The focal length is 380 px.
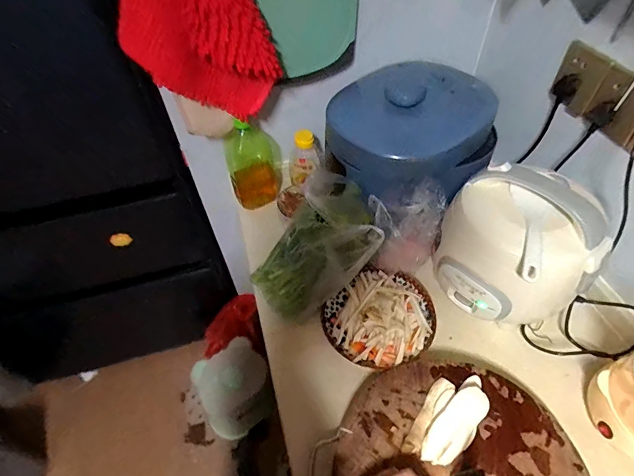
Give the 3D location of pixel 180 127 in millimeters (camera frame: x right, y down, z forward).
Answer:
(-268, -217, 740)

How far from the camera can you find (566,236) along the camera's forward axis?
0.527m

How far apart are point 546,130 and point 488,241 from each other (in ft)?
0.910

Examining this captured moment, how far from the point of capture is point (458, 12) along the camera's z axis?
2.442 feet

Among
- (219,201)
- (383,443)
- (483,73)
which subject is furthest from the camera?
(219,201)

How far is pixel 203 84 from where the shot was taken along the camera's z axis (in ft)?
2.163

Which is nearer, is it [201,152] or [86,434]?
[201,152]

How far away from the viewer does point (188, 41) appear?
0.601 metres

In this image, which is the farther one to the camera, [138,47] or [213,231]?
[213,231]

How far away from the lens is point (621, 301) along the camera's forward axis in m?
0.628

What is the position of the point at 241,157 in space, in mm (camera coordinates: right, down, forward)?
(-155, -165, 776)

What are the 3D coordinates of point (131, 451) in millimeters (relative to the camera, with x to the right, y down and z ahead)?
(-667, 768, 1357)

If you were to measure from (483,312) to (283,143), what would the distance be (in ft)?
1.757

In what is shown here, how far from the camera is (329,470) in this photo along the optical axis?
495 millimetres

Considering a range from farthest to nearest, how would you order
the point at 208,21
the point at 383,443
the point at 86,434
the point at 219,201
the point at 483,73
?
1. the point at 86,434
2. the point at 219,201
3. the point at 483,73
4. the point at 208,21
5. the point at 383,443

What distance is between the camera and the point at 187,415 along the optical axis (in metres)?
1.392

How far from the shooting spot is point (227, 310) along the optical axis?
1.281 m

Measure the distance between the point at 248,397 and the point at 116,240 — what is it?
0.639 m

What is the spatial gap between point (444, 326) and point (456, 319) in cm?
2.5

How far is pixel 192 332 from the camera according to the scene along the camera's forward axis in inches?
59.38

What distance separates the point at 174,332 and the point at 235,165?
0.931 metres

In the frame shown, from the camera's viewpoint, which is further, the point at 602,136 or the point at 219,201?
the point at 219,201

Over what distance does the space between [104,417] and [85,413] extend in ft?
0.271
